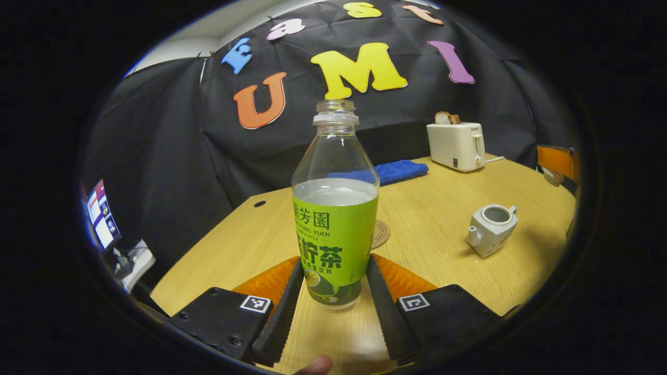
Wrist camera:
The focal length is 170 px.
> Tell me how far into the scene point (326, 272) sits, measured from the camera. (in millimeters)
108 mm.
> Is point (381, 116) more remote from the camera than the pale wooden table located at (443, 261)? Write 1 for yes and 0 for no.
1
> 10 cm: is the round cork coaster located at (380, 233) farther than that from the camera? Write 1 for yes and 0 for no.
1
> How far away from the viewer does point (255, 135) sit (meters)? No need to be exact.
It's 0.65 m away.
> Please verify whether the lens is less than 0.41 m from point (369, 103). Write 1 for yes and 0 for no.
0
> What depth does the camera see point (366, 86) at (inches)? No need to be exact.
Somewhere near 20 in.
